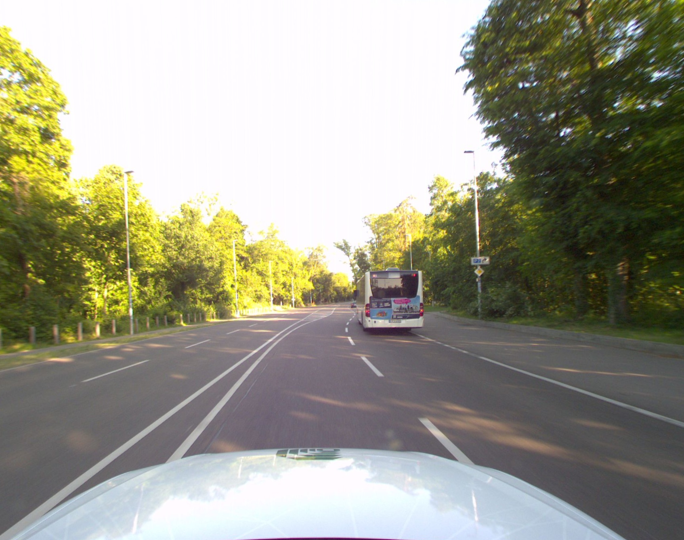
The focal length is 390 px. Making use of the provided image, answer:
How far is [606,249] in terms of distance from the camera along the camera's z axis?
1504 centimetres

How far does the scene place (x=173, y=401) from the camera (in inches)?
232

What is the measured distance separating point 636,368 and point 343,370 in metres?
6.32

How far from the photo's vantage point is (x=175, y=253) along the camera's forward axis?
1456 inches

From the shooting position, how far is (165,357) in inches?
432

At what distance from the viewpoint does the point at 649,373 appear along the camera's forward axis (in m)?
8.50

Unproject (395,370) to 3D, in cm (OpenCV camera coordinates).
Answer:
(115, 225, 888)

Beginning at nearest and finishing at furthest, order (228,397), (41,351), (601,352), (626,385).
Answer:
(228,397)
(626,385)
(601,352)
(41,351)

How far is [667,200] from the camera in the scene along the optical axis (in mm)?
13984

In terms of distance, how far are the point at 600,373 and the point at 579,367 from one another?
2.33 feet

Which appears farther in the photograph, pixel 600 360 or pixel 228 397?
pixel 600 360

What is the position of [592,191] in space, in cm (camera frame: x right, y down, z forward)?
(896, -275, 1549)

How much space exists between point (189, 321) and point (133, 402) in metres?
30.5

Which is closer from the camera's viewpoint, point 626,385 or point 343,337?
point 626,385

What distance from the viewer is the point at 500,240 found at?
87.8ft

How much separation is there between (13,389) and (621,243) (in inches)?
738

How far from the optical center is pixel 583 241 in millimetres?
14875

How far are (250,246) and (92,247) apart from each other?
179 ft

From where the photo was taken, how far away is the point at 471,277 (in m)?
27.7

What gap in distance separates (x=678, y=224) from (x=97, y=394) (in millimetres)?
17002

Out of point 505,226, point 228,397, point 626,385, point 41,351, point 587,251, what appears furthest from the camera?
point 505,226

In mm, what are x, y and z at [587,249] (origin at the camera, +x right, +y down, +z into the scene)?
(9567, -717, 16706)

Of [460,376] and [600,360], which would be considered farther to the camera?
[600,360]
